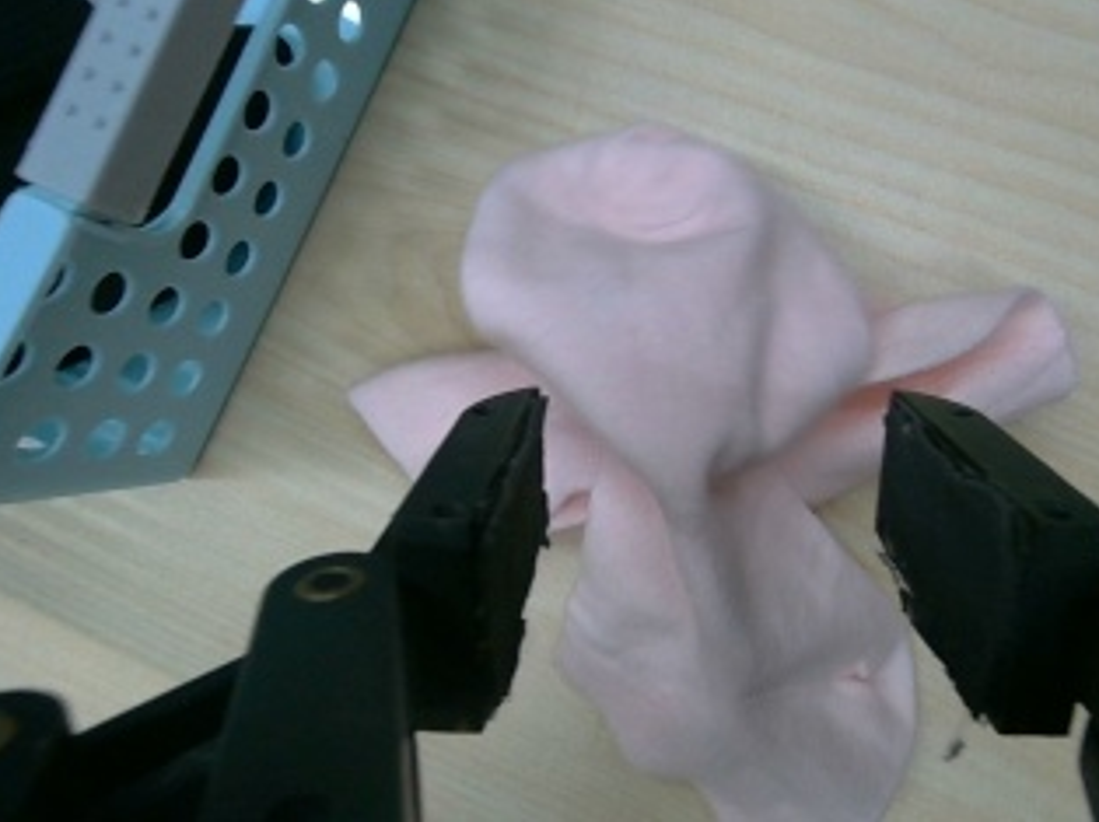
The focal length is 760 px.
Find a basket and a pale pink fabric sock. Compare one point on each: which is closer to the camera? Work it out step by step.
Basket: at (71, 376), depth ≈ 14.1 cm
Pale pink fabric sock: at (666, 306), depth ≈ 16.2 cm
Compare the depths: 14.1 < 16.2
Closer to the camera: basket
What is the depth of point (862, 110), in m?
0.186
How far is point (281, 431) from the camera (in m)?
0.191
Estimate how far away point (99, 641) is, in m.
0.192
